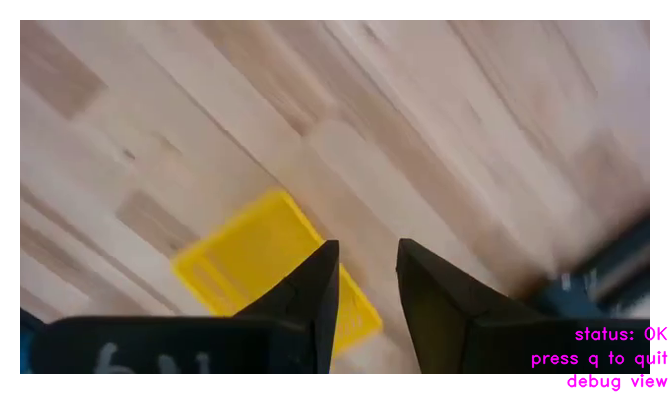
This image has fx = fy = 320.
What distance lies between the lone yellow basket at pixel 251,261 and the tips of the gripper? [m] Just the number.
0.24
